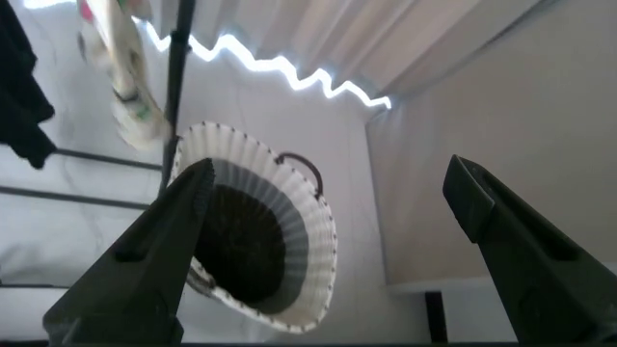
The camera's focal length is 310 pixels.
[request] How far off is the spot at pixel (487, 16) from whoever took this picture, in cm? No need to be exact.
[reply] Depth: 107 cm.
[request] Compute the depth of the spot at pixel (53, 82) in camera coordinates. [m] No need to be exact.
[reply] Roughly 1.03 m.
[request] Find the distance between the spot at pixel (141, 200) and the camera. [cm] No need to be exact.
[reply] Close to 104 cm.
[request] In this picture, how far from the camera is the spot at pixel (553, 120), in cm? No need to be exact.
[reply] Roughly 91 cm.
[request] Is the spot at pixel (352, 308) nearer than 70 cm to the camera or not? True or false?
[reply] False.
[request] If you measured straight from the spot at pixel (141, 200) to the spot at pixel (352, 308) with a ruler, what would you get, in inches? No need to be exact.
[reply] I get 34 in.
